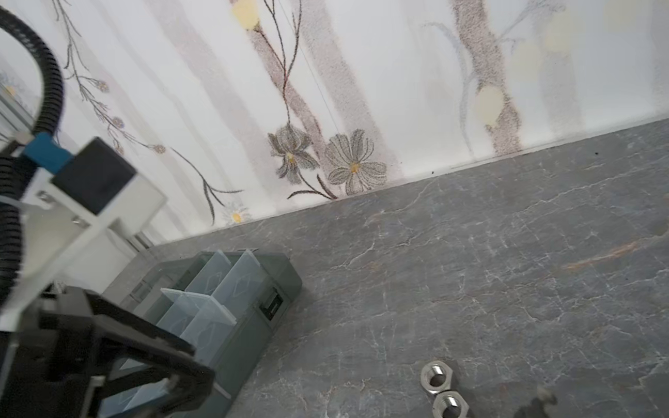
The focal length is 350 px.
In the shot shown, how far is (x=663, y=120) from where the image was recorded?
35.8cm

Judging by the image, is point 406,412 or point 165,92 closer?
point 406,412

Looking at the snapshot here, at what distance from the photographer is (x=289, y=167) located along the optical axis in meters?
0.586

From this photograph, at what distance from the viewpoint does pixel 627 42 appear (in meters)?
0.372

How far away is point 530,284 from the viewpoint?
0.953 ft

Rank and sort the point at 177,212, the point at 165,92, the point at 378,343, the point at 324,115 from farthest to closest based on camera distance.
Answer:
the point at 177,212 → the point at 165,92 → the point at 324,115 → the point at 378,343

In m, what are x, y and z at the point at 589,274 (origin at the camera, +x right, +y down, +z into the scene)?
(0.199, 0.049, 0.274)

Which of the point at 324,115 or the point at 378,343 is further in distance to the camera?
the point at 324,115

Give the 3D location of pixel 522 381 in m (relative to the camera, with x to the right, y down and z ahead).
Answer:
(0.131, 0.113, 0.237)

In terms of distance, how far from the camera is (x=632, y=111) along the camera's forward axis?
0.394 meters

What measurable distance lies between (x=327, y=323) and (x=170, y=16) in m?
0.441

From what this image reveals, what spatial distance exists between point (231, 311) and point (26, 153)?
258 mm

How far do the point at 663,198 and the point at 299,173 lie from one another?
1.456ft

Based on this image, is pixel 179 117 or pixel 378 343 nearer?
pixel 378 343

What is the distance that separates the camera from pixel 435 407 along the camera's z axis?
0.243m

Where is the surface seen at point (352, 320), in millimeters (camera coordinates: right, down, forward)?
(19, 109, 358)

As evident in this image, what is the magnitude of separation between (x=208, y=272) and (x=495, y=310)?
341mm

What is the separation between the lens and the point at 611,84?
0.395 m

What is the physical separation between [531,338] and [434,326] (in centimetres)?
7.6

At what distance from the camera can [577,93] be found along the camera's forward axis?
40.8 centimetres

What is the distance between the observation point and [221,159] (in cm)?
62.0

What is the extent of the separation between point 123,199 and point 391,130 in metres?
0.383

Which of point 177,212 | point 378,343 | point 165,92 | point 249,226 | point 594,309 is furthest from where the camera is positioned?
point 177,212
